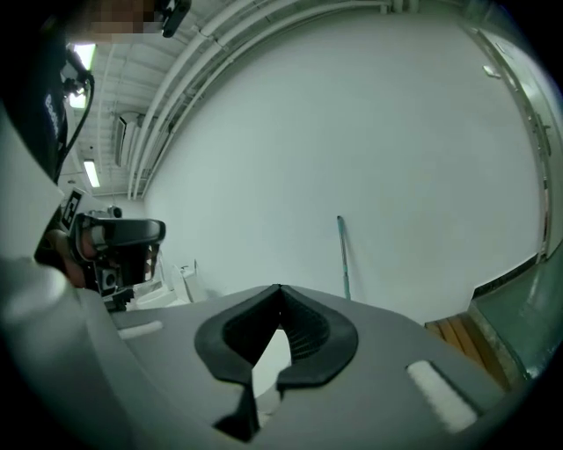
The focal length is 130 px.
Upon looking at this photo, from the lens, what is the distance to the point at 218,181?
106.8cm

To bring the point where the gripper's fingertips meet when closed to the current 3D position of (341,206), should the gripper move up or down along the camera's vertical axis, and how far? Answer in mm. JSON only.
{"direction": "up", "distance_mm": 111}

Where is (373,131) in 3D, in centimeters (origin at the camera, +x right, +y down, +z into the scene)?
(45.4, -43.0, 50.8)

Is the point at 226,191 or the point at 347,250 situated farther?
the point at 226,191

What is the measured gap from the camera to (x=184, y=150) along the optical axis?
1.320 meters

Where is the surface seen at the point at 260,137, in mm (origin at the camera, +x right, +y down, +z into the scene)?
(-141, -546, 810)

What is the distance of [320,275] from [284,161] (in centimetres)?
72.8

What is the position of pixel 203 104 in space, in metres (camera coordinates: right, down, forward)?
(-0.875, -1.281, 1.077)

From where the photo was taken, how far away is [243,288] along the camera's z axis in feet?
3.641

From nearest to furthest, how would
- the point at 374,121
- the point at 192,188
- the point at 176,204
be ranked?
the point at 374,121 < the point at 192,188 < the point at 176,204

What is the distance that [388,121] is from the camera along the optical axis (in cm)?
46.1

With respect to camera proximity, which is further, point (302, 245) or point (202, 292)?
point (202, 292)

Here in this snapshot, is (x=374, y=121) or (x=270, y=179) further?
(x=270, y=179)

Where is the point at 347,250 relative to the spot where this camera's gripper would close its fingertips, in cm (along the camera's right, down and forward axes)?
(36.4, 12.4, 55.3)

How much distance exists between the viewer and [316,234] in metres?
0.736

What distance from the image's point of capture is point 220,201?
109.1 cm

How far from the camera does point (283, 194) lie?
79.8 cm

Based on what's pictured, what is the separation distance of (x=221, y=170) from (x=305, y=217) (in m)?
0.817

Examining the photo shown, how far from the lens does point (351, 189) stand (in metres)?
0.612

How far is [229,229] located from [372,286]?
1107 millimetres

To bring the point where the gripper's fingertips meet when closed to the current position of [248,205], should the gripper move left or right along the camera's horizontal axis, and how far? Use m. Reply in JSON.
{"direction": "left", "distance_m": 0.235}

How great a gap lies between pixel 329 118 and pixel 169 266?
10.653ft

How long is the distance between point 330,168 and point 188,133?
170.0cm

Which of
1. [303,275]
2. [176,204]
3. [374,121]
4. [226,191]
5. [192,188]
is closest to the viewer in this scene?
[374,121]

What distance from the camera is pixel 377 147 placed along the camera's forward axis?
515 mm

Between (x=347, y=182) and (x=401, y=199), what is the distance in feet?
0.932

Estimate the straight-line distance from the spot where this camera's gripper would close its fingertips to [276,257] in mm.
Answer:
818
